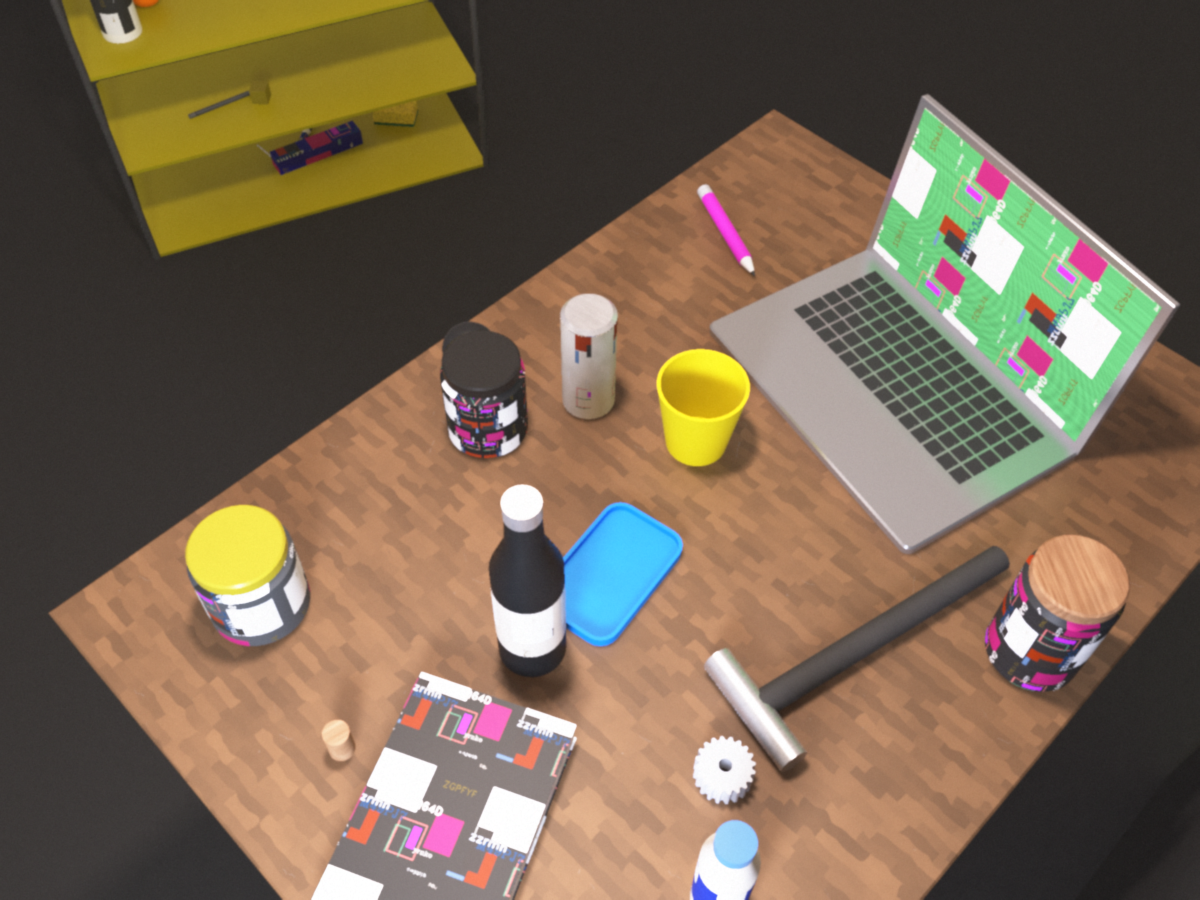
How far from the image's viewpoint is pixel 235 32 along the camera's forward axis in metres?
2.05

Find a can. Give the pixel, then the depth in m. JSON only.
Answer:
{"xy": [588, 355], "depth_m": 1.124}

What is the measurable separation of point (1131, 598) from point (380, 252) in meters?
1.61

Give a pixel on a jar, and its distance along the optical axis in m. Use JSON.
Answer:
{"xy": [1057, 612], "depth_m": 0.943}

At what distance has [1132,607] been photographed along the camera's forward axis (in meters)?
1.09

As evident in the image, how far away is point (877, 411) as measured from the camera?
120.4cm

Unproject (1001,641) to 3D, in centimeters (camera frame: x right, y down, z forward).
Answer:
(34.2, 16.3, 102.3)

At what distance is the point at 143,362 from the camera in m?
2.15

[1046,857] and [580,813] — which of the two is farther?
[1046,857]

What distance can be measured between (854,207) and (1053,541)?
557 mm

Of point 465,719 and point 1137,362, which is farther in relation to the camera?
point 1137,362

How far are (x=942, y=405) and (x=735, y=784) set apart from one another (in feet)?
1.51

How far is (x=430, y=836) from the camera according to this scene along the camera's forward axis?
934 millimetres

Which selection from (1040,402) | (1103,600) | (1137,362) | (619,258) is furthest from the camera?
(619,258)

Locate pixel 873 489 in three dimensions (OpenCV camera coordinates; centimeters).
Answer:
(26.1, 3.8, 114.9)

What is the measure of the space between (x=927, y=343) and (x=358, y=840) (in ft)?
2.45

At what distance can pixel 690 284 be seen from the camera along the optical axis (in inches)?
51.95

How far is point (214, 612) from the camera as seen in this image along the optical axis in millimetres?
1013

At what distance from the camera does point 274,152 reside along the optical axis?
95.49 inches
